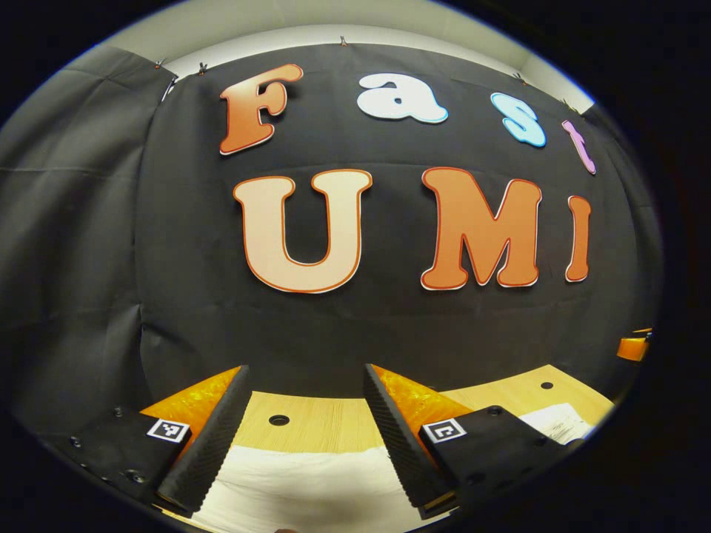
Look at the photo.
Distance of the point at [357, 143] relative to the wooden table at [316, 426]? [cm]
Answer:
90 cm
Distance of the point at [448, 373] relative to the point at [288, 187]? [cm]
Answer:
77 cm
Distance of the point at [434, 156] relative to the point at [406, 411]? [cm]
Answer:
69 cm
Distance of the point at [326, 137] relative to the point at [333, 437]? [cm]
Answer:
94 cm
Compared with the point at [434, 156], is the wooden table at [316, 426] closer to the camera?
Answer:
Yep
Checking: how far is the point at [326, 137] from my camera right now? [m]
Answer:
0.60 m
